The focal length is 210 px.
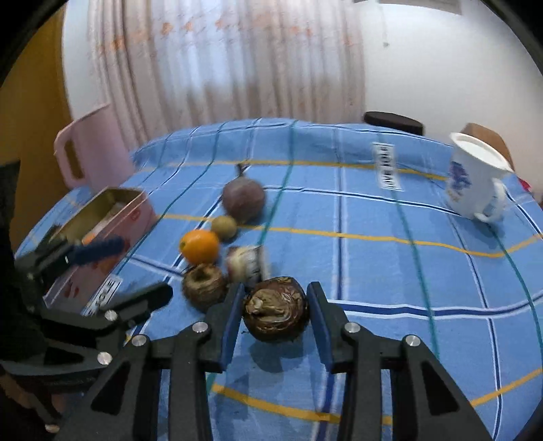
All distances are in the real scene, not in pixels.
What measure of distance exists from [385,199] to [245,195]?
0.569ft

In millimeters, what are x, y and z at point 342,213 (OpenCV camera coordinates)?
(76, -22, 221)

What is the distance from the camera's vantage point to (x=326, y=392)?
95mm

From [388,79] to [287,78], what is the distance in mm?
1300

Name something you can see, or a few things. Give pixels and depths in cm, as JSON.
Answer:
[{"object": "blue checked table", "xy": [390, 271], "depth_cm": 15.4}, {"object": "brown fruit", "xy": [276, 314], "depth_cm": 10.0}]

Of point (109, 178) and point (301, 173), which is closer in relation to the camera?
point (301, 173)

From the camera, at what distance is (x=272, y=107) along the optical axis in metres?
1.209

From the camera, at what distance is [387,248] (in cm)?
17.4

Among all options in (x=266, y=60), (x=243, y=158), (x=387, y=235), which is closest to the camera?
(x=387, y=235)

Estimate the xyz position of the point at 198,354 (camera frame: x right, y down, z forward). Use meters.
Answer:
(-0.027, 0.044, 0.063)

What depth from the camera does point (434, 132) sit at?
5.014 ft

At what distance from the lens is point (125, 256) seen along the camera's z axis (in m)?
0.206

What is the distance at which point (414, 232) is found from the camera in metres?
0.185

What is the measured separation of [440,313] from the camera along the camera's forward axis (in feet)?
0.376

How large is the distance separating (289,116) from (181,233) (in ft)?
4.803

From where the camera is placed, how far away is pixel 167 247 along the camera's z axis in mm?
209

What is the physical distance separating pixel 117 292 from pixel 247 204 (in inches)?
6.62

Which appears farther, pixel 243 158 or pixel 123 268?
pixel 243 158
